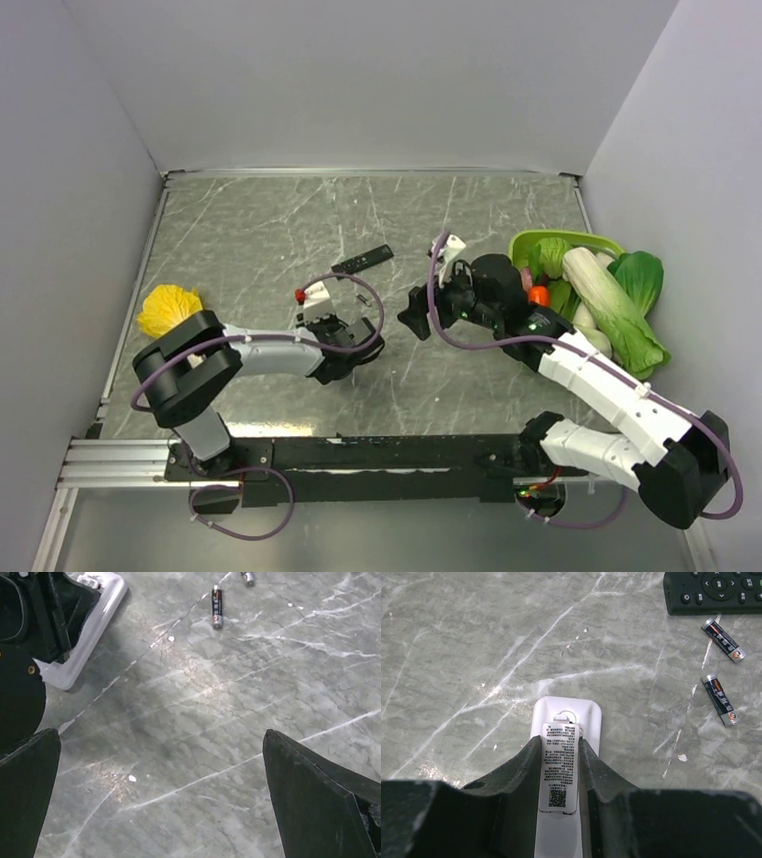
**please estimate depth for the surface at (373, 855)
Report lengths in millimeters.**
roughly 71 mm

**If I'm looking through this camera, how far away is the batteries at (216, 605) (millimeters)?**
roughly 353 mm

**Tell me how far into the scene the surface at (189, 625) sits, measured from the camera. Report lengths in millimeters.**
roughly 361 mm

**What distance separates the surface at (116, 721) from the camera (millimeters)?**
roughly 353 mm

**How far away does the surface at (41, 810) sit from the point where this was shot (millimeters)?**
roughly 129 mm

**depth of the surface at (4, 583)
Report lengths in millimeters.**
roughly 227 mm

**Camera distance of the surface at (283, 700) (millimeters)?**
roughly 338 mm

